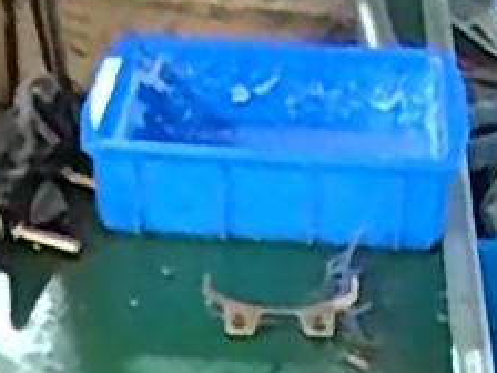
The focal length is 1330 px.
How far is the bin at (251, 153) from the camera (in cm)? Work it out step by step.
Edges: (78, 130), (465, 151)
True span ≈ 22.8 cm
Span in the image = √((465 - 78)² + (151 - 130)²) = 388 px
Depth = focal length × true span / span in the image = 1330 × 22.8 / 388 = 78.2 cm
